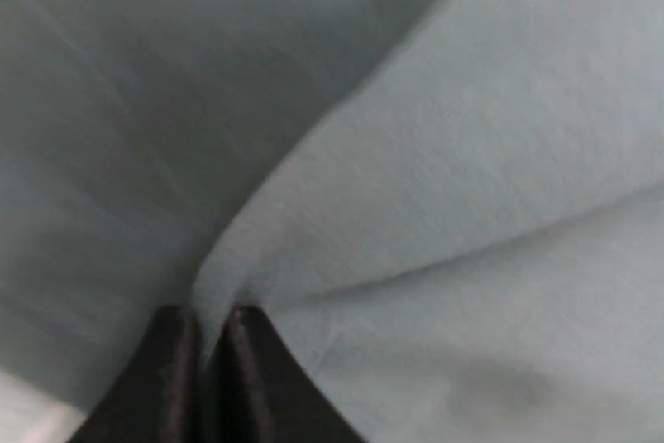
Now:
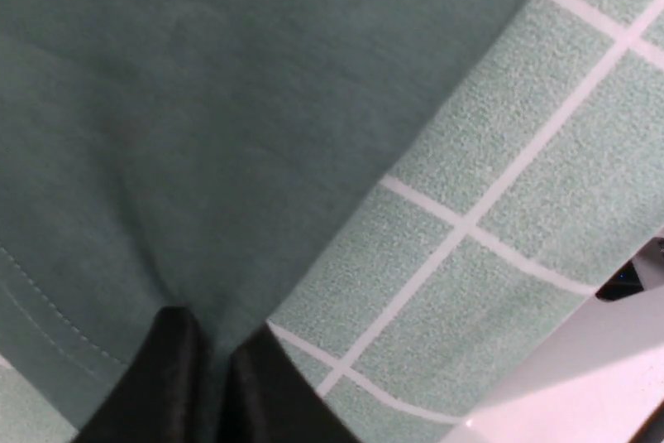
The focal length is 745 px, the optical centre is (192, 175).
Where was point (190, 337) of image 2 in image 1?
on the gripper
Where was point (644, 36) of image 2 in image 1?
out of view
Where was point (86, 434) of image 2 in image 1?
on the gripper
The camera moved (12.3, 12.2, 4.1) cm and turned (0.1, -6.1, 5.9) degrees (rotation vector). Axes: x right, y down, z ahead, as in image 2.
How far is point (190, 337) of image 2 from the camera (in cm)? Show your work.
Match in image 1: it moves with the camera, so can't triangulate
Estimated depth ≈ 10.2 cm
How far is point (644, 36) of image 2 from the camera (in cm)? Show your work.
Match in image 1: out of view, so can't triangulate
Estimated depth ≈ 14.3 cm
